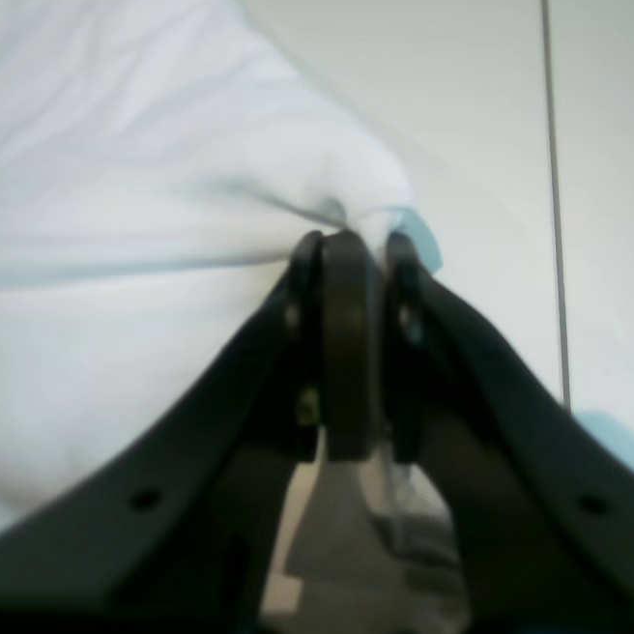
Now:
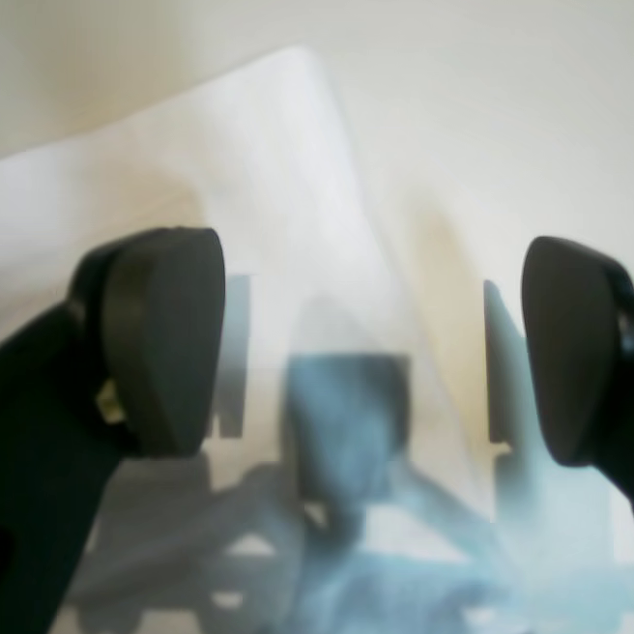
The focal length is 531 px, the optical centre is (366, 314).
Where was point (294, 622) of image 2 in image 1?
hidden
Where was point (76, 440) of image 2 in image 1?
on the gripper
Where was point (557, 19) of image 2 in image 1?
out of view
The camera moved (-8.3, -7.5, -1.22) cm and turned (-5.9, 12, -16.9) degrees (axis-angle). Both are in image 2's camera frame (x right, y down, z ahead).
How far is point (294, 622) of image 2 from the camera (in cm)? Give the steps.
Same point in image 1: hidden, so can't triangulate
Estimated depth ≈ 15.3 cm
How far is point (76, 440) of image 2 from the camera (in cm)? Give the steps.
Same point in image 1: it moves with the camera, so can't triangulate
Estimated depth ≈ 7.4 cm
